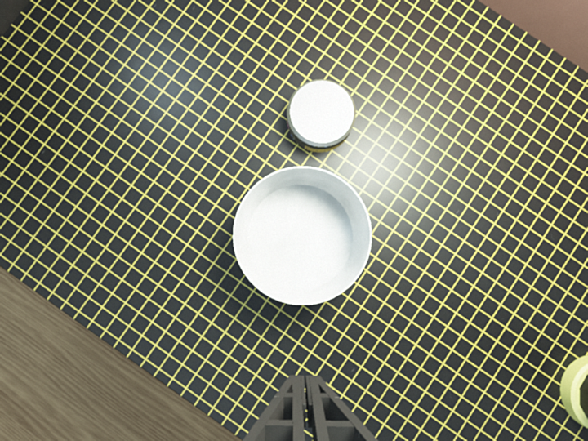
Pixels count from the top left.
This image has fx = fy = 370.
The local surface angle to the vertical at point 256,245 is 90 deg.
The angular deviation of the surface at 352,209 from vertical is 7 deg.
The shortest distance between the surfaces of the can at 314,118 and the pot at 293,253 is 3.9 centimetres.
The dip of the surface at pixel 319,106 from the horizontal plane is 0 deg.
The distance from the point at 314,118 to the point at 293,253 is 16.8 centimetres.
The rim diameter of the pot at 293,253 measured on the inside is 14.5 centimetres.
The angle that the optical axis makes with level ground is 86 deg.
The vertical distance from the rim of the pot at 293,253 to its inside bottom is 7.1 centimetres.
